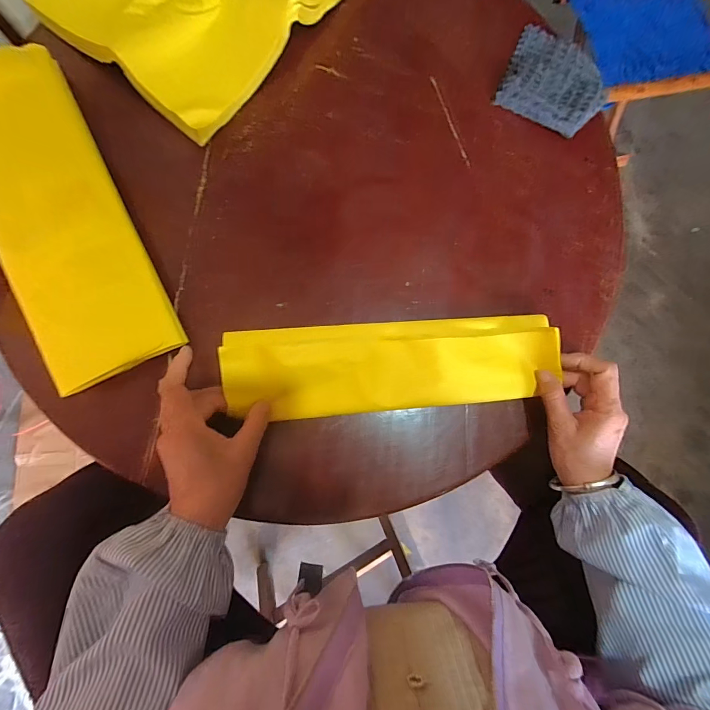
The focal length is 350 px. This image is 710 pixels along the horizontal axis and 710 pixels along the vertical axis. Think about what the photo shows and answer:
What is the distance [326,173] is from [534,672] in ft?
1.58

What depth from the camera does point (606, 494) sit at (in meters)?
0.34

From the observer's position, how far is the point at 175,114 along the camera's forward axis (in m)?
0.38

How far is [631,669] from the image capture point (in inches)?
11.65

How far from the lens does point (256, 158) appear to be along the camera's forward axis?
411 mm

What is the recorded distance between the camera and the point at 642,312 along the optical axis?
0.95 metres

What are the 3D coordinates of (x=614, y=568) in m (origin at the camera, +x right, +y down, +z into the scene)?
(0.237, 0.194, 0.317)

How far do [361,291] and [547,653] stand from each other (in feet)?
1.12

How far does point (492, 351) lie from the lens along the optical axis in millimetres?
382

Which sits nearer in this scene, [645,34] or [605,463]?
[605,463]

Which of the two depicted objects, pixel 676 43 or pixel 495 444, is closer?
pixel 495 444

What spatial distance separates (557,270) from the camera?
43.1 cm

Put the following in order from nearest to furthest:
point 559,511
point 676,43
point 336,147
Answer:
point 559,511 → point 336,147 → point 676,43

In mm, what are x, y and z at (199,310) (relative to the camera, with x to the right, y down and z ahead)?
(-168, -48, 382)

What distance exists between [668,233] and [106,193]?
1.44 meters

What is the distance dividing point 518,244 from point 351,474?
33.9 centimetres

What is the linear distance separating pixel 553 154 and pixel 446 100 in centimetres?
15.0

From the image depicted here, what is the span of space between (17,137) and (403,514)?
92.2 cm

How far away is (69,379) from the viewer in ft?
1.10

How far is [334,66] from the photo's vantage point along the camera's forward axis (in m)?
0.44

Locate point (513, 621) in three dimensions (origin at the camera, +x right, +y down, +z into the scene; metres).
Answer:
(0.111, 0.188, 0.246)

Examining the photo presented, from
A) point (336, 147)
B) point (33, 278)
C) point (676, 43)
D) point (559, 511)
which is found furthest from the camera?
point (676, 43)

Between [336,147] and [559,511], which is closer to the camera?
[559,511]
